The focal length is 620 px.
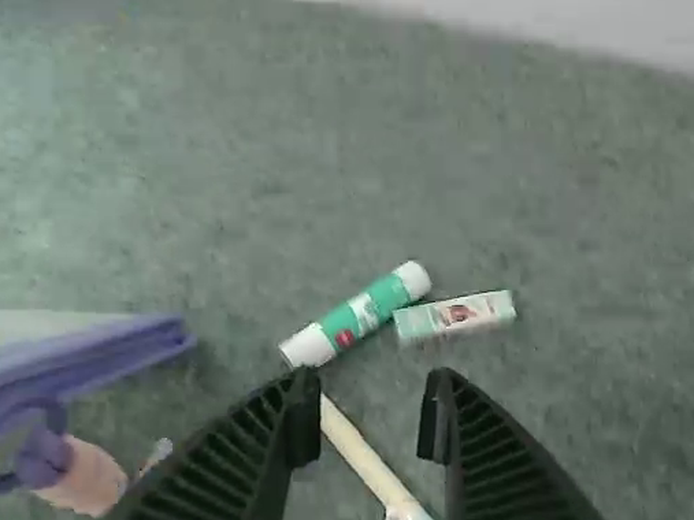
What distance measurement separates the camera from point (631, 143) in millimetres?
380

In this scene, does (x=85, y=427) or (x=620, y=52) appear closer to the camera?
(x=85, y=427)

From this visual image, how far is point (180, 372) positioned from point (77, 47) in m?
0.273

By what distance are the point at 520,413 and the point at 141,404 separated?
182mm

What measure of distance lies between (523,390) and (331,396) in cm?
9.3

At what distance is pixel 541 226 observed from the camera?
1.139 feet

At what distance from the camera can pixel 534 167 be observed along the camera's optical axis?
372mm

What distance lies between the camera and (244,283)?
0.335m

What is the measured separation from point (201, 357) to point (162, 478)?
0.736 ft

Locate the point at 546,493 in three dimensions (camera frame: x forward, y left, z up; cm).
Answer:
(9.3, -3.1, -3.6)

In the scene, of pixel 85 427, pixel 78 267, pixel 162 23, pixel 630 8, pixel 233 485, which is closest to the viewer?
pixel 233 485

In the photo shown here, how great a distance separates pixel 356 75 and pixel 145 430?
0.263 meters

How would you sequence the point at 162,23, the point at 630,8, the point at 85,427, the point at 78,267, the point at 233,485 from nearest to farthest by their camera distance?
the point at 233,485 < the point at 85,427 < the point at 78,267 < the point at 630,8 < the point at 162,23

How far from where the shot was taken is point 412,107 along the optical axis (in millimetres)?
405

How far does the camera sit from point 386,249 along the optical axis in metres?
0.343

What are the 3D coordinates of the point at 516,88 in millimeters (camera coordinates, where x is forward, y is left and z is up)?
(412, -113, 114)

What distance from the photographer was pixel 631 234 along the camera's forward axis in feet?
1.120

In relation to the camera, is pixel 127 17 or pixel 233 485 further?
pixel 127 17

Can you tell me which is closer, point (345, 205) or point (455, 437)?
point (455, 437)

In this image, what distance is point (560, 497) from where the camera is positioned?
3.60 inches

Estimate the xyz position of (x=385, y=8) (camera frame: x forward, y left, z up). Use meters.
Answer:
(0.463, -0.028, 0.184)

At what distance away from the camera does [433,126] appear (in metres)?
0.394

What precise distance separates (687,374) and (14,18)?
1.662 ft
